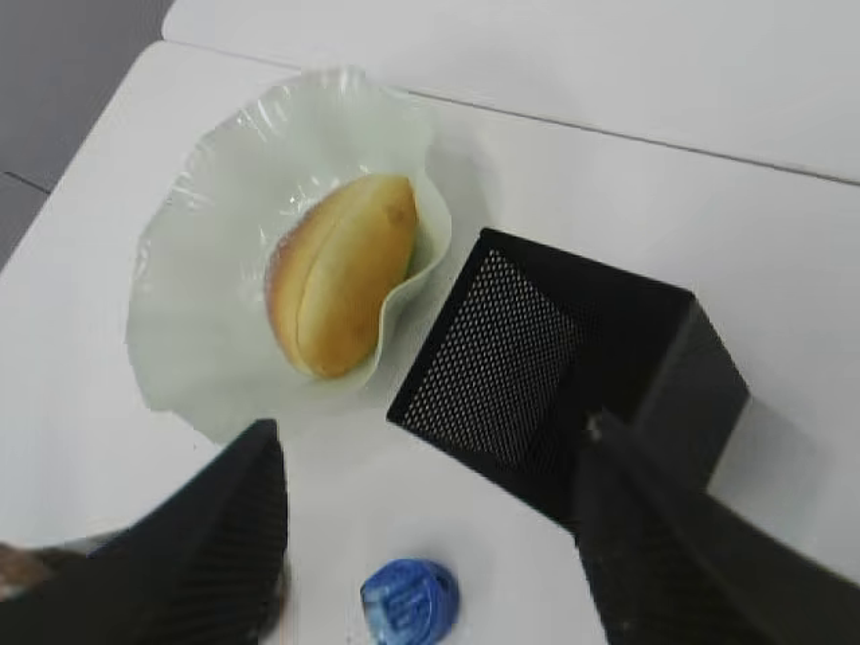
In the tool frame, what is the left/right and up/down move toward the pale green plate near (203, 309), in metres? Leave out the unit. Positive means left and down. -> (0.133, 0.102)
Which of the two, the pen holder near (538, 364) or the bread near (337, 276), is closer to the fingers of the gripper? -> pen holder
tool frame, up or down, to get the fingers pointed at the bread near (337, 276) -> down
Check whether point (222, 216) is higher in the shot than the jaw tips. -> yes
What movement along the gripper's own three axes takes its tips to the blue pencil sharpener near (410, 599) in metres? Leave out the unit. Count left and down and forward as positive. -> (0.005, 0.157, 0.101)
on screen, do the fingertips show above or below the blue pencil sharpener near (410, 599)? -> above
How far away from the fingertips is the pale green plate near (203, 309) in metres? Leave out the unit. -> 0.320
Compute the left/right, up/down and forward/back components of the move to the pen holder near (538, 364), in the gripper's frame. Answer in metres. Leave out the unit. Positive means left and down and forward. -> (-0.047, 0.060, 0.128)
